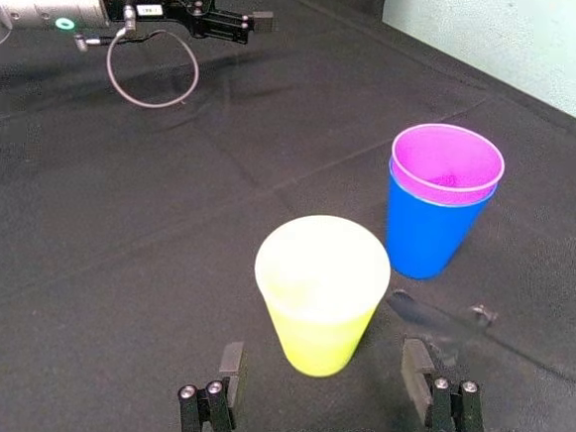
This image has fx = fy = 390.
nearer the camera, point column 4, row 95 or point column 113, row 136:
point column 113, row 136
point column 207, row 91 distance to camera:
47.3 cm
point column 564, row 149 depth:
37.7 cm
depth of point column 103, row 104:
45.9 cm
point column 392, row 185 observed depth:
23.8 cm
